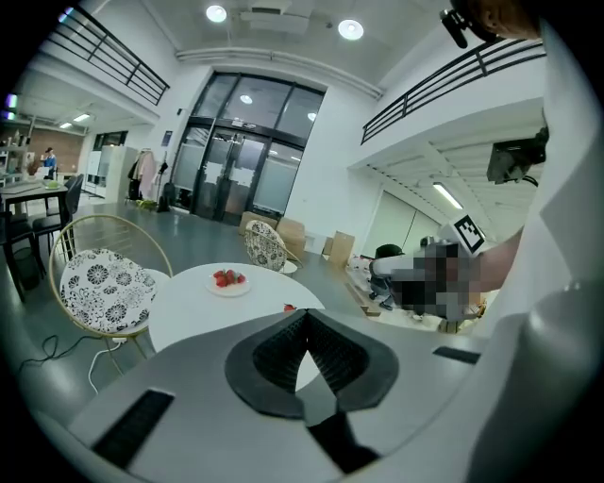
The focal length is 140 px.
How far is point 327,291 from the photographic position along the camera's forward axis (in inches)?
78.01

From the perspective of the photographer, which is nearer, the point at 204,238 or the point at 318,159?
the point at 204,238

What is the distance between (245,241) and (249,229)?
0.18m

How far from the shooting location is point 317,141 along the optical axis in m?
3.14

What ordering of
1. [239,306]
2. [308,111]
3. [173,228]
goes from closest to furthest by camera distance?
[239,306] < [173,228] < [308,111]

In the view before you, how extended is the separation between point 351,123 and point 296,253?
365.2 cm

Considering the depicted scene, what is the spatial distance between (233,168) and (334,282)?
12.013 feet

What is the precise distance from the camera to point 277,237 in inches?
33.86

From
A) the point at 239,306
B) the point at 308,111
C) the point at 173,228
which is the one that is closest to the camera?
the point at 239,306

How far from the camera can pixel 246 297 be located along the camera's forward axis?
390mm

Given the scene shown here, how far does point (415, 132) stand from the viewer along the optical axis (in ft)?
4.24

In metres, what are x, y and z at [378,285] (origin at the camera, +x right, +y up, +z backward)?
(1.412, -0.851, -2.442)

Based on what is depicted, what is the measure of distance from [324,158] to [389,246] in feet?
8.78

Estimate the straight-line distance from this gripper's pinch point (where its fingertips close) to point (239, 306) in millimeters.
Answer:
324

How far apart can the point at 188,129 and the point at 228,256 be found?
4007 mm

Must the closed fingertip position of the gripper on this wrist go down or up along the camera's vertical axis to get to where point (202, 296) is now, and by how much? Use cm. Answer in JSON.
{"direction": "down", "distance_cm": 9.9}

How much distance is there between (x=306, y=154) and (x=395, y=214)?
10.516ft

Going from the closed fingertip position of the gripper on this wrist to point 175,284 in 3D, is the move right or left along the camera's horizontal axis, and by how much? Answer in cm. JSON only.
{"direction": "left", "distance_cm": 37.2}

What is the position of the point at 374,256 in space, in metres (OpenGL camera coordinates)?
(2.205, -0.499, -4.196)

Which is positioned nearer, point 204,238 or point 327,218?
point 204,238

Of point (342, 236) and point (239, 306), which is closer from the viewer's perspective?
point (239, 306)

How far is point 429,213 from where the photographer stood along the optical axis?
159.09 inches

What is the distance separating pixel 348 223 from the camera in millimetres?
3730

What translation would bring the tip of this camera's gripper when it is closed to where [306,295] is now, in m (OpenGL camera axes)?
(0.001, -0.151, -0.393)

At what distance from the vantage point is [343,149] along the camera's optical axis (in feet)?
10.61

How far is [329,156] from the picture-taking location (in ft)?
10.69

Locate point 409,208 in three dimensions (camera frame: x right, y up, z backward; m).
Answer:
(3.448, 1.028, -4.008)
